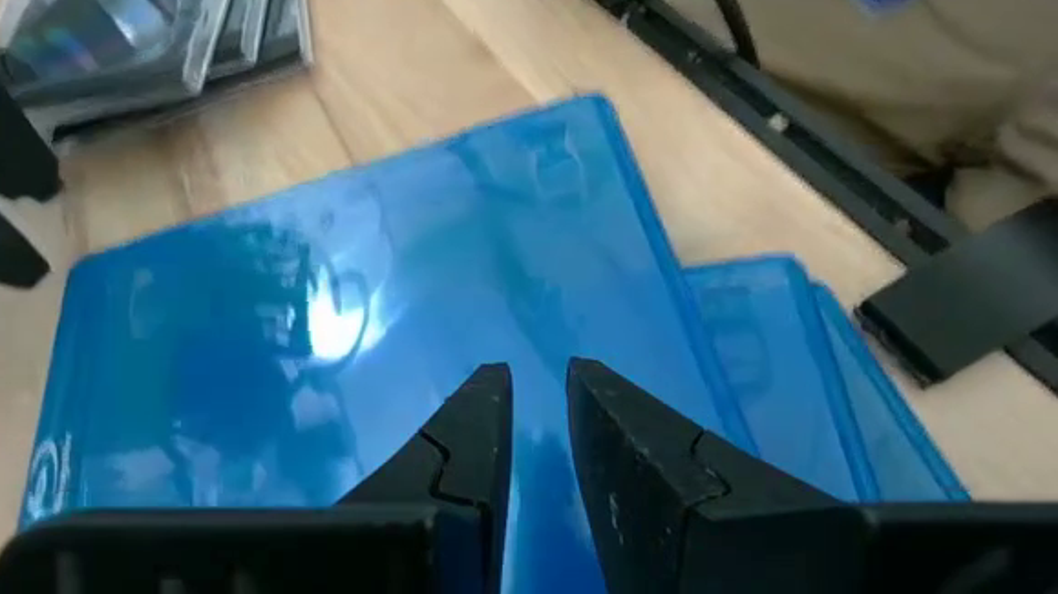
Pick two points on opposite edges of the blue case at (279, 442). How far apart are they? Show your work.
Actual size: about 16.4 cm
Edge pixels: (23, 525), (695, 310)
Size in pixels = sqrt((695 - 23)^2 + (525 - 310)^2) = 706 px
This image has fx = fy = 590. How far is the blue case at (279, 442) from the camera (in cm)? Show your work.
Depth = focal length * actual size / size in pixels = 590 * 16.4 / 706 = 13.7 cm
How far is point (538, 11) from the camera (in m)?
0.235
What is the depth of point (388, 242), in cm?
14.9
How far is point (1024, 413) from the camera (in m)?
0.135
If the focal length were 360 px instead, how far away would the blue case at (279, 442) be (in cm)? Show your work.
Depth = focal length * actual size / size in pixels = 360 * 16.4 / 706 = 8.4 cm
